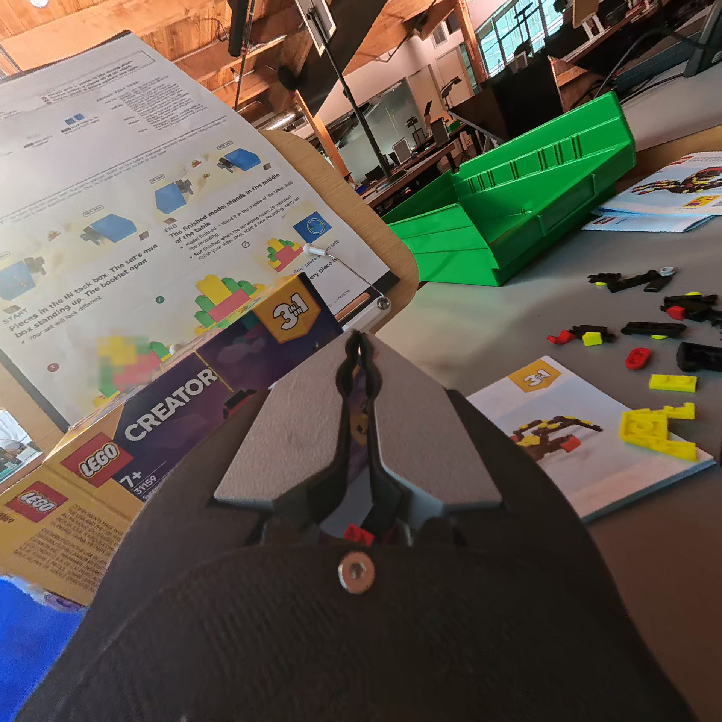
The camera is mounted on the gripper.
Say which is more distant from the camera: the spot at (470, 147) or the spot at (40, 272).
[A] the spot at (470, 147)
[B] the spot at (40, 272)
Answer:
[A]
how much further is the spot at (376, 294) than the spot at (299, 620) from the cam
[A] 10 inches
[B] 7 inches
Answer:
[A]
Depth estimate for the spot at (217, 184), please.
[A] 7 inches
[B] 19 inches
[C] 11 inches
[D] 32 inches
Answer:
[C]
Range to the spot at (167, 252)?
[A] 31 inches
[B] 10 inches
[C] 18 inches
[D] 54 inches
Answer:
[B]
